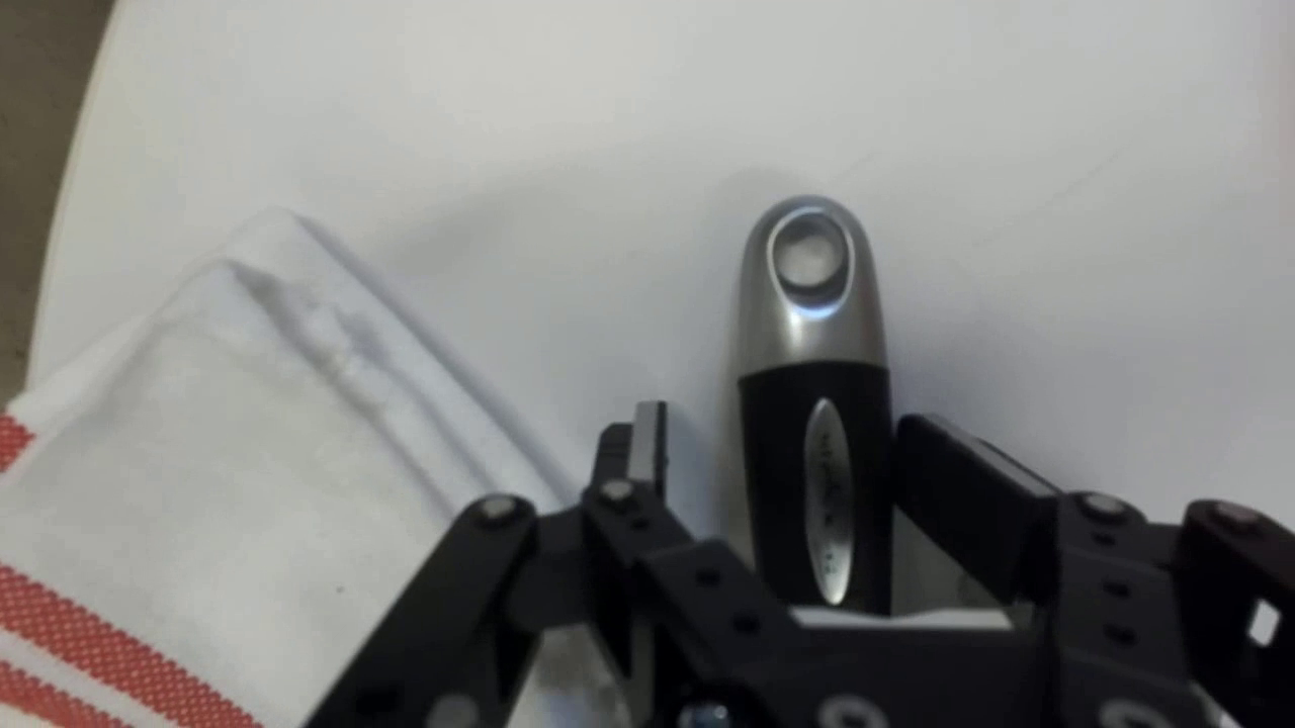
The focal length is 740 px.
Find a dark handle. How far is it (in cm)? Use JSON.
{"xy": [793, 466], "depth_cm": 14.7}
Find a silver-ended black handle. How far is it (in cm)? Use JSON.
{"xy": [815, 377], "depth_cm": 14.6}
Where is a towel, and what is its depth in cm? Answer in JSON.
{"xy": [249, 458], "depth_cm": 15.6}
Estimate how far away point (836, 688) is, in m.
0.074
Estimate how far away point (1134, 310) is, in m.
0.163
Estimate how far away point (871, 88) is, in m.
0.160
